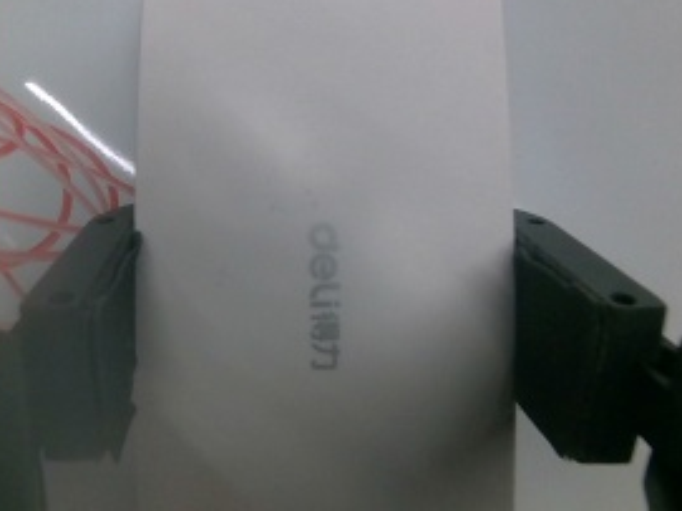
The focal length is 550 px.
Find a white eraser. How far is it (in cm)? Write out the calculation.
Location: (325, 207)
Edge pixels: (137, 211), (512, 211)
Size in the image = 512 - 137 = 375 px
Real size ≈ 5.8 cm
Depth = focal length × real size / size in the image = 550 × 5.8 / 375 = 8.5 cm
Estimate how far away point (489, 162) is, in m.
0.09
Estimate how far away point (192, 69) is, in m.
0.09
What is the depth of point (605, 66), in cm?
12.9
